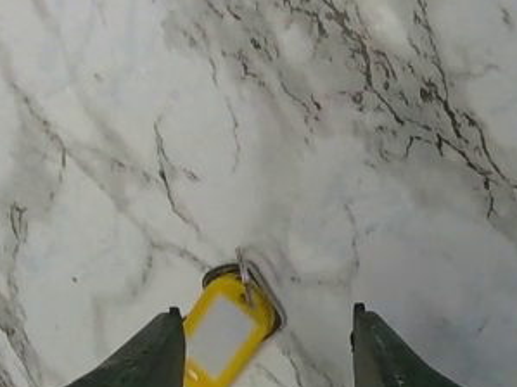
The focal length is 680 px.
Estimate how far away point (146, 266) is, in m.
0.210
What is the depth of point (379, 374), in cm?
10.9
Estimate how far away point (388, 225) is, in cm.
16.7
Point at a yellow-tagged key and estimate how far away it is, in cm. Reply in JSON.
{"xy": [234, 317], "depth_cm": 19.7}
